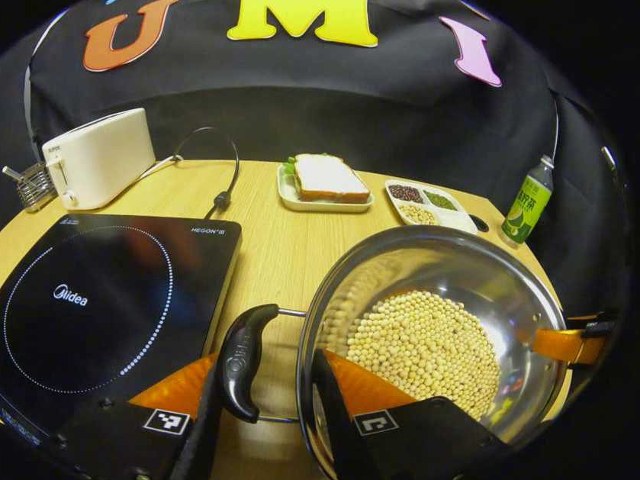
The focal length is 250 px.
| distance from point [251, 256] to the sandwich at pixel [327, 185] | 0.163 m |
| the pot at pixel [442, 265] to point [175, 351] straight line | 0.233 m |
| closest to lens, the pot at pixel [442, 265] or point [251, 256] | The pot at pixel [442, 265] |
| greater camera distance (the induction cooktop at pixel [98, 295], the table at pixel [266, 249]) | The table |
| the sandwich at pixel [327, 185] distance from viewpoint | 0.338 m |
